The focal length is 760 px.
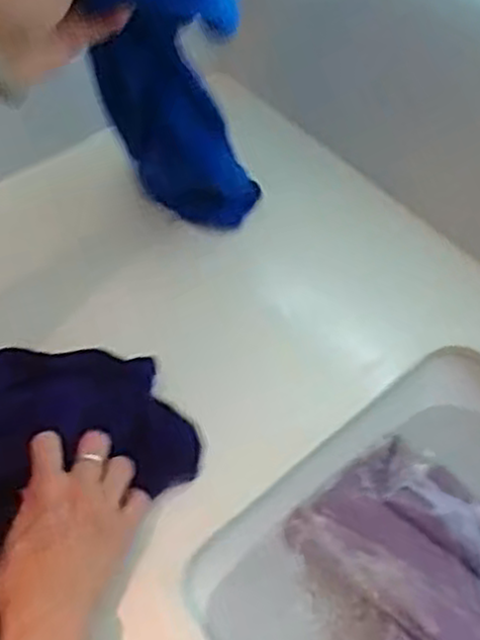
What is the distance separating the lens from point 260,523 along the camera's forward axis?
670mm

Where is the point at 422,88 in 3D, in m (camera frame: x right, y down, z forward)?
(0.216, -0.272, 0.868)

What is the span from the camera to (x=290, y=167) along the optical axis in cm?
98.1

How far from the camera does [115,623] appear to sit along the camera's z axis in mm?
559

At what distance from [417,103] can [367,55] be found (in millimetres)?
84

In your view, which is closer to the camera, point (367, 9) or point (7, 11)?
point (7, 11)

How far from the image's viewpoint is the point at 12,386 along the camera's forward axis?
0.658 m

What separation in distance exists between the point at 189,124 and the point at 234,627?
425 millimetres

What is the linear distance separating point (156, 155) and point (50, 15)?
0.279 m

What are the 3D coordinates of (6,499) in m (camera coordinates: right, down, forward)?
(-0.183, 0.139, 0.625)

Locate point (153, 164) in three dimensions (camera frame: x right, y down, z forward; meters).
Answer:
(-0.086, -0.155, 0.744)

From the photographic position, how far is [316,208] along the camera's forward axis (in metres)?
0.995

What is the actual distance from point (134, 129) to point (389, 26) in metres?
0.331

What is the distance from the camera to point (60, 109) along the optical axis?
0.765 m

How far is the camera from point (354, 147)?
36.92 inches

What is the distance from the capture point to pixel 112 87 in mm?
654

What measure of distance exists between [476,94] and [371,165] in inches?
6.13

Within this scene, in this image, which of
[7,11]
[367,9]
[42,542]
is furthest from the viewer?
[367,9]

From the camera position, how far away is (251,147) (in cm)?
97.6

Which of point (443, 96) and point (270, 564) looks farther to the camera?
point (443, 96)

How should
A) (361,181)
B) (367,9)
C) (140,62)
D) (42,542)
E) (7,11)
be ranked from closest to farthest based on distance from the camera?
(7,11) → (42,542) → (140,62) → (367,9) → (361,181)

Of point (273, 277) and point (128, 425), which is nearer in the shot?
point (128, 425)

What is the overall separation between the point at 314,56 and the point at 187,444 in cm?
49.7
